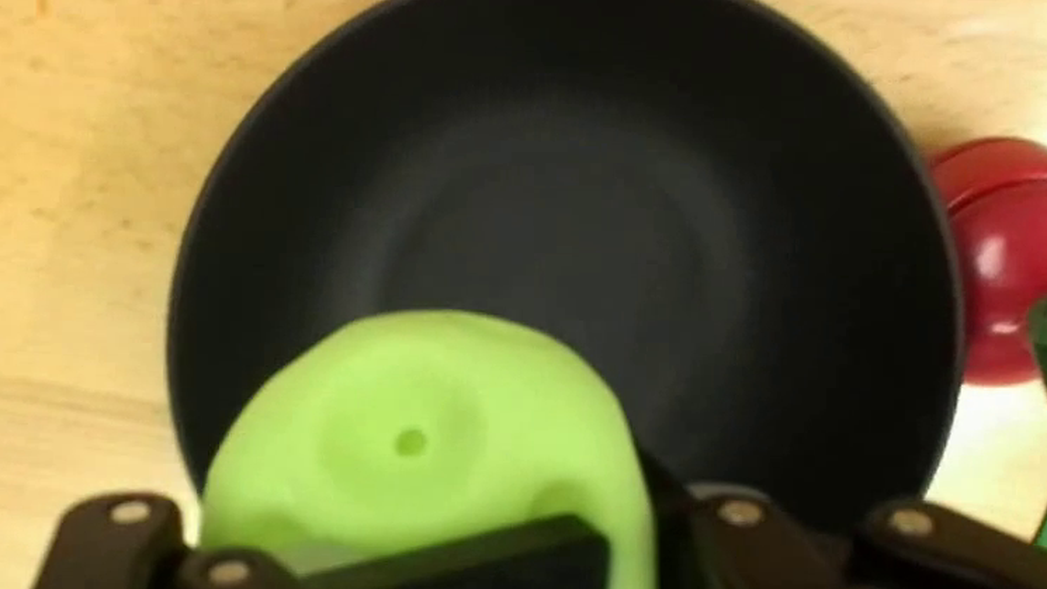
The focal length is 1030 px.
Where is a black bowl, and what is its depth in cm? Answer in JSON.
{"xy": [568, 151], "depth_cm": 26.9}
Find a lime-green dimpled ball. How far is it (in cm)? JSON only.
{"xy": [430, 435], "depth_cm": 13.7}
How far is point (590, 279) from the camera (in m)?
0.28
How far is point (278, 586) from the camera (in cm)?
10.9
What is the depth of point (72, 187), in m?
0.29
